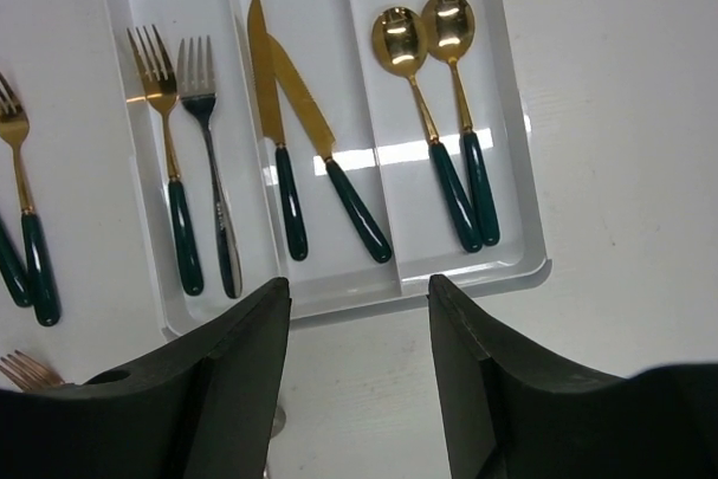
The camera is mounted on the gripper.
(1) From the viewpoint of someone facing the lens, which side is the gold spoon near (447, 14) on when compared to the gold knife near (297, 92), right or left?
Solution: left
(2) Listing them right to left as the camera sees them, which should I name first, the gold spoon near (447, 14) or the gold knife near (297, 92)?
Solution: the gold spoon
(3) If the photo were flipped upside down, which of the gold spoon near (447, 14) or the gold knife near (297, 92) would end up nearer the top edge?
Solution: the gold knife
(4) If you scatter-plot the objects' pixel coordinates on matplotlib's default y-up axes without inverting them, which of the gold spoon near (447, 14) or the gold knife near (297, 92) is plotted higher?
Solution: the gold knife
